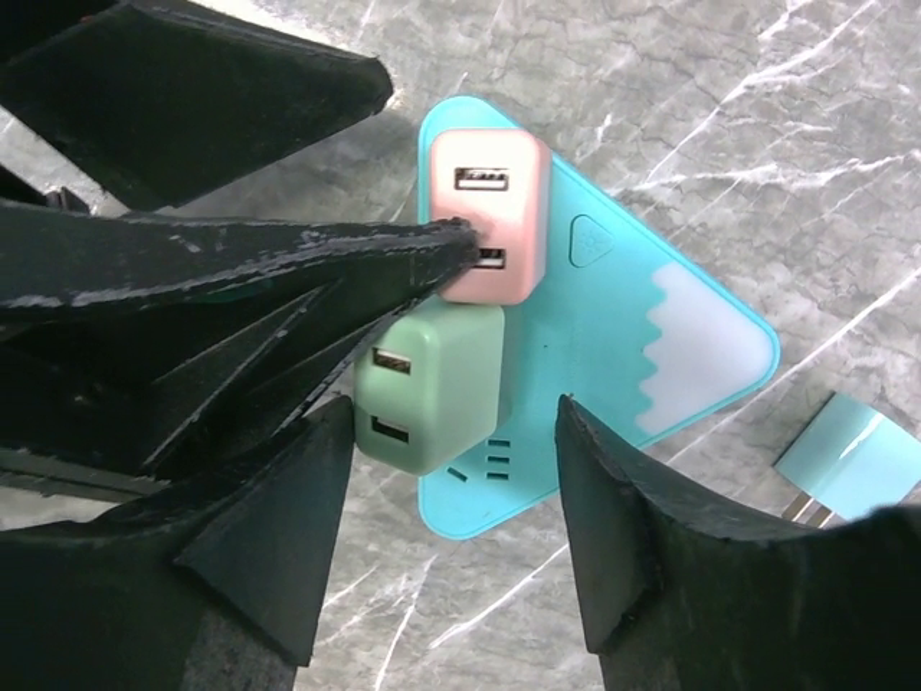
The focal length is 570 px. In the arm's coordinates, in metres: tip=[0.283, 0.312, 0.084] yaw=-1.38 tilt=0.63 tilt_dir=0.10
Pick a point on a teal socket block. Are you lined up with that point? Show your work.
Teal socket block: pixel (429, 399)
Going straight down, the gripper lands at: (450, 412)
Error right in the image ≈ -0.005 m
Error up in the image ≈ 0.011 m
Image right, in the arm's axes = (cos(yaw), sin(yaw)) = (cos(-1.38), sin(-1.38)) = (0.190, -0.982)
Image up, in the arm's axes = (-sin(yaw), cos(yaw)) = (0.982, 0.190)
Move = error right × image right + error up × image up = -0.005 × (0.190, -0.982) + 0.011 × (0.982, 0.190) = (0.010, 0.007) m
Goal = tip + move = (0.283, 0.312) + (0.010, 0.007) = (0.293, 0.319) m
Distance to move = √(0.010² + 0.007²) = 0.012 m
Lined up (within 0.02 m)? 0.012 < 0.02, so yes
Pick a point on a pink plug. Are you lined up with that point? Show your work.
Pink plug: pixel (491, 173)
Going straight down, the gripper lands at: (450, 412)
Error right in the image ≈ 0.010 m
Error up in the image ≈ 0.060 m
Image right, in the arm's axes = (cos(yaw), sin(yaw)) = (cos(-1.38), sin(-1.38)) = (0.190, -0.982)
Image up, in the arm's axes = (-sin(yaw), cos(yaw)) = (0.982, 0.190)
Move = error right × image right + error up × image up = 0.010 × (0.190, -0.982) + 0.060 × (0.982, 0.190) = (0.061, 0.002) m
Goal = tip + move = (0.283, 0.312) + (0.061, 0.002) = (0.344, 0.314) m
Distance to move = √(0.061² + 0.002²) = 0.061 m
Lined up (within 0.02 m)? 0.061 ≥ 0.02, so no
